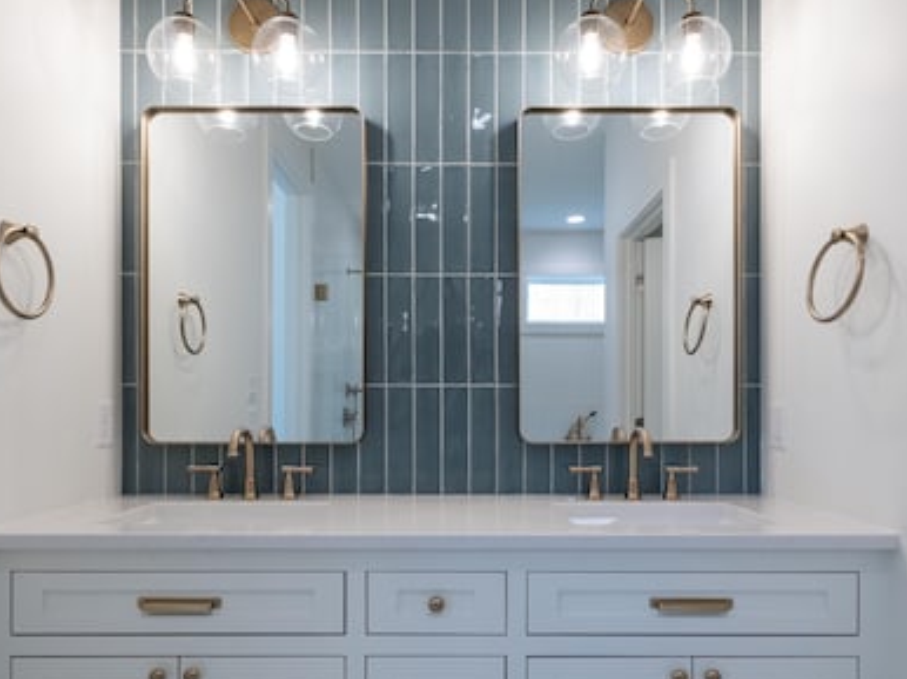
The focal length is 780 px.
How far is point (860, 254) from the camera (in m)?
1.570
